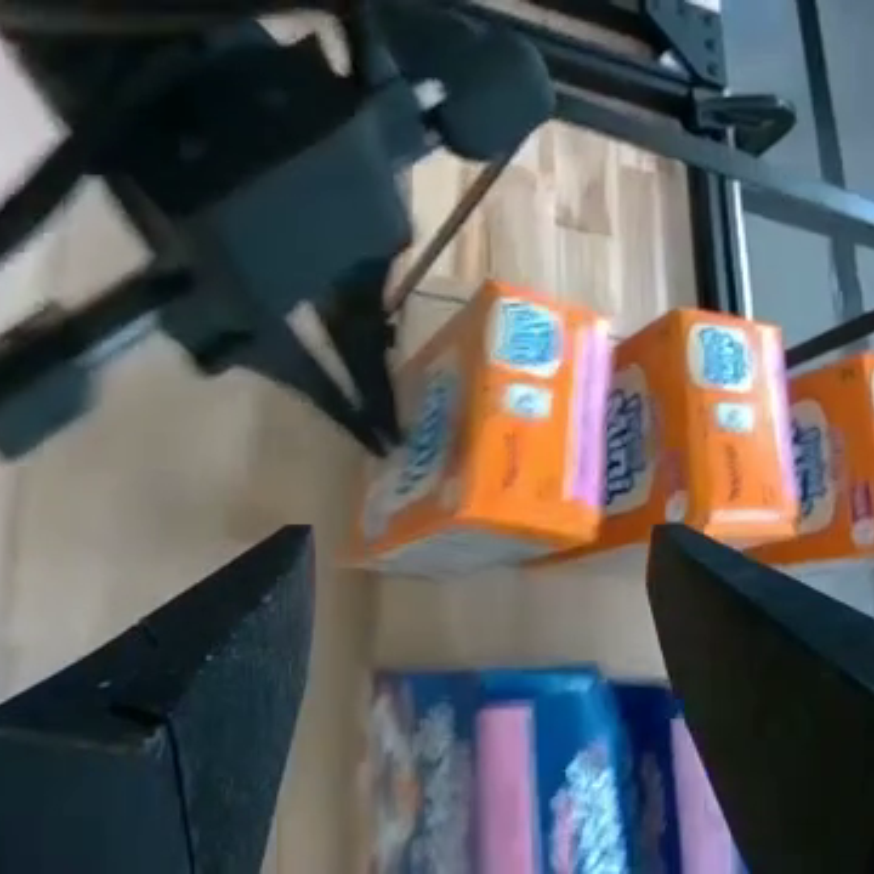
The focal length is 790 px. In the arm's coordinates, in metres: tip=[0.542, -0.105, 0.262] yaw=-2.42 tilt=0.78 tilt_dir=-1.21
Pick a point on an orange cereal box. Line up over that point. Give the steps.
Orange cereal box: at (700, 450)
Where the gripper would land: (254, 676)
Error right in the image ≈ 0.105 m
Error up in the image ≈ 0.058 m
Image right, in the arm's axes = (cos(yaw), sin(yaw)) = (cos(-2.42), sin(-2.42)) = (-0.751, -0.661)
Image up, in the arm's axes = (-sin(yaw), cos(yaw)) = (0.661, -0.751)
Move = error right × image right + error up × image up = 0.105 × (-0.751, -0.661) + 0.058 × (0.661, -0.751) = (-0.041, -0.113) m
New position = tip + move = (0.542, -0.105) + (-0.041, -0.113) = (0.501, -0.218) m
Length of the move = √((-0.041)² + (-0.113)²) = 0.120 m
Lined up already (within 0.02 m)? 0.120 ≥ 0.02, so no
